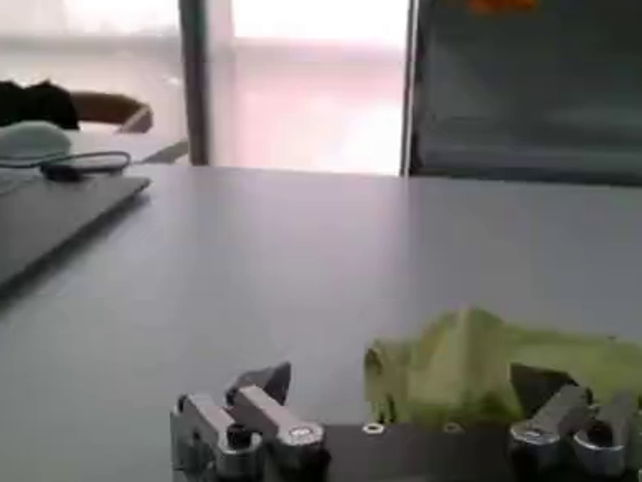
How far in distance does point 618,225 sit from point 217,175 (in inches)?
16.74

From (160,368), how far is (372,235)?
0.229 m

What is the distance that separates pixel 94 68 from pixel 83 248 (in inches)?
64.36

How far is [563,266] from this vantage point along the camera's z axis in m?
0.389

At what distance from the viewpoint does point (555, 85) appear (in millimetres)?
1408

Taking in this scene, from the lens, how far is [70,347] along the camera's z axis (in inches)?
11.36

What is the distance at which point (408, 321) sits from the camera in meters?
0.315

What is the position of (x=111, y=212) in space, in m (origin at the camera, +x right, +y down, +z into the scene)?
(-0.185, -0.026, 0.501)

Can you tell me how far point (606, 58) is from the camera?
1367mm

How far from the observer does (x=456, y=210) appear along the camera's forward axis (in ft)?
1.712

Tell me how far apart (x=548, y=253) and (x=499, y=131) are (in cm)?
96.7

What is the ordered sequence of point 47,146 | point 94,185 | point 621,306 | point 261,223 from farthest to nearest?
point 47,146
point 94,185
point 261,223
point 621,306

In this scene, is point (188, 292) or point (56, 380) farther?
point (188, 292)

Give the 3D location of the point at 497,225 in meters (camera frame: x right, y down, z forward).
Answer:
(0.160, -0.014, 0.480)

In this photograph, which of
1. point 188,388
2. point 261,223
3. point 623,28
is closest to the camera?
point 188,388

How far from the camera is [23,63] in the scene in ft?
6.147

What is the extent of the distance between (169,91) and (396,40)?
763 millimetres

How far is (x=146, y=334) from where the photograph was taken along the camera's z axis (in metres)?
0.300

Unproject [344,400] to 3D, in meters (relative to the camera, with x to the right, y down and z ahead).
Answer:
(0.011, 0.072, 0.245)

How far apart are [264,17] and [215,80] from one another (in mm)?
256

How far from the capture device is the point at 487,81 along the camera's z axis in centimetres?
143.2

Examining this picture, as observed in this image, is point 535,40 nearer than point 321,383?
No

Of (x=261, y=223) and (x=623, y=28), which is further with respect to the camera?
(x=623, y=28)
